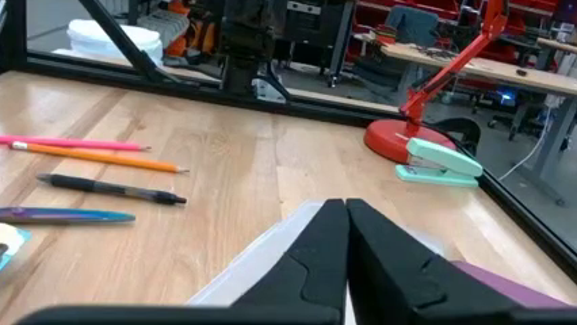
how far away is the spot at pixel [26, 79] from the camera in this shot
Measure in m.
0.67m
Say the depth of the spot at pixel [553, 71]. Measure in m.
3.69m
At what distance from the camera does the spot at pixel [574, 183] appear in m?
3.27m
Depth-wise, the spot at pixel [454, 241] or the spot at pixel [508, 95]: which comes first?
The spot at pixel [454, 241]
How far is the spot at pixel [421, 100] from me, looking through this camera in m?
0.70m
